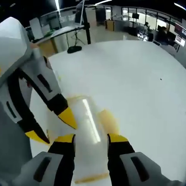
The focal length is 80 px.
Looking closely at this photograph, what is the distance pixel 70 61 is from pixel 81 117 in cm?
31.8

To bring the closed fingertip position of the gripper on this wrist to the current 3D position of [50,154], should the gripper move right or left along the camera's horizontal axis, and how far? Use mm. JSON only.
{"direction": "left", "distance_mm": 45}

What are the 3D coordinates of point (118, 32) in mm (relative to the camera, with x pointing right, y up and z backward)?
(1460, 3476, -3553)

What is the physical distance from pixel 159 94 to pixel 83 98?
0.985 feet

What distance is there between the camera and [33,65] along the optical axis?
0.073 metres

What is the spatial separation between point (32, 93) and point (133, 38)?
13.901ft

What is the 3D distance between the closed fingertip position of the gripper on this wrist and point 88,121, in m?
0.102

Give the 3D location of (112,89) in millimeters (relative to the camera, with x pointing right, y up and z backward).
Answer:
(69, 14, -283)

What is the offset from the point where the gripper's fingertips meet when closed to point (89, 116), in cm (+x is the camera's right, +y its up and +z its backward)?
(-1.7, -0.8, -10.5)

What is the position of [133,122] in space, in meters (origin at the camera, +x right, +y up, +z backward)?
(0.119, -0.084, -0.207)

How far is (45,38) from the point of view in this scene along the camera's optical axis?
4.408ft

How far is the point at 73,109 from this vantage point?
9.78 inches

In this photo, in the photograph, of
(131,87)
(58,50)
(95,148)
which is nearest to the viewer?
(95,148)

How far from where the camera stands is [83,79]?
322 mm

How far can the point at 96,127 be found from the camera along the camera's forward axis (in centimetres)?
21.0

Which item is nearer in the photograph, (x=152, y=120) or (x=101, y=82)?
(x=152, y=120)

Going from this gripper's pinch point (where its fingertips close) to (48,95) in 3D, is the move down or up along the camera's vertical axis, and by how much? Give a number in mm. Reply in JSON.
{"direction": "up", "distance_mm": 57}

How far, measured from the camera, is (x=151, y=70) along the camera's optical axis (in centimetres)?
33.5

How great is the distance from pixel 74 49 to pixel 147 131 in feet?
1.878

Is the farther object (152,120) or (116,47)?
(116,47)

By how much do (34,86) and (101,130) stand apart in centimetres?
18.8

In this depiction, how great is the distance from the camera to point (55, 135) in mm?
200

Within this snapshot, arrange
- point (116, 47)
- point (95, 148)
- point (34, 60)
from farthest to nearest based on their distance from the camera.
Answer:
point (116, 47) → point (95, 148) → point (34, 60)

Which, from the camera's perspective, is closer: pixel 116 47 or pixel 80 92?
pixel 80 92

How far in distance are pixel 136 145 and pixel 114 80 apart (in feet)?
0.781

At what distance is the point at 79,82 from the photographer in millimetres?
313

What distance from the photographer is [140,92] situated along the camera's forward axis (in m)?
0.263
